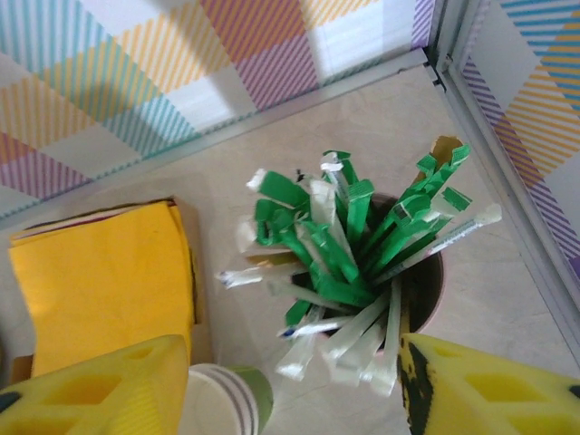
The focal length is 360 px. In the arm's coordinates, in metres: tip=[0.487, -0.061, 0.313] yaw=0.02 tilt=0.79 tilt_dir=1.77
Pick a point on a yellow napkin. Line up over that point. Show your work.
Yellow napkin: pixel (105, 285)
Going straight down, the gripper lands at: (326, 343)
Gap right in the picture ≈ -0.263 m
Gap up in the picture ≈ 0.060 m
Picture right, in the arm's axes = (cos(yaw), sin(yaw)) = (cos(0.02), sin(0.02)) = (1.000, 0.020)
Picture up, in the arm's axes = (-sin(yaw), cos(yaw)) = (-0.020, 1.000)
Move = gap right × picture right + gap up × picture up = -0.263 × (1.000, 0.020) + 0.060 × (-0.020, 1.000) = (-0.264, 0.055) m
Goal = tip + move = (0.487, -0.061) + (-0.264, 0.055) = (0.223, -0.006) m
Distance to move = √((-0.264)² + 0.055²) = 0.270 m
Lined up already (within 0.02 m)? 0.270 ≥ 0.02, so no
